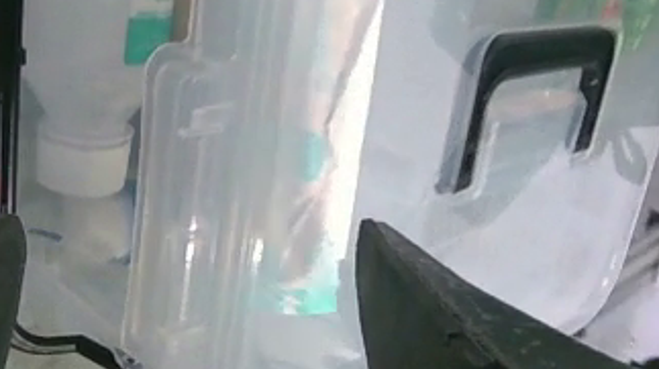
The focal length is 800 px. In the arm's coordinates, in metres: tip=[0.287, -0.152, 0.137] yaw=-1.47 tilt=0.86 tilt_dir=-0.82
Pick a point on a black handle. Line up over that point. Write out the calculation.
Black handle: pixel (529, 51)
Where the gripper would land: (187, 216)
Gap right in the picture ≈ 0.103 m
Gap up in the picture ≈ 0.016 m
Picture right, in the arm's axes = (cos(yaw), sin(yaw)) = (cos(-1.47), sin(-1.47)) = (0.101, -0.995)
Picture up, in the arm's axes = (-sin(yaw), cos(yaw)) = (0.995, 0.101)
Move = gap right × picture right + gap up × picture up = 0.103 × (0.101, -0.995) + 0.016 × (0.995, 0.101) = (0.026, -0.101) m
Target = tip + move = (0.287, -0.152) + (0.026, -0.101) = (0.313, -0.253) m
Length of the move = √(0.026² + (-0.101)²) = 0.104 m
Lined up to begin with (within 0.02 m)? 0.104 ≥ 0.02, so no
